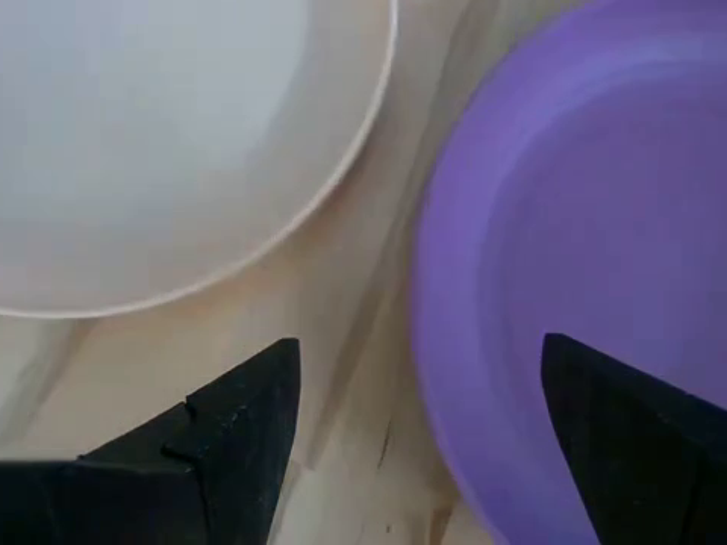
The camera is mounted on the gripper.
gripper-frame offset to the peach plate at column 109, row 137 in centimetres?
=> 9.6 cm to the left, 4.2 cm up and 6.7 cm forward
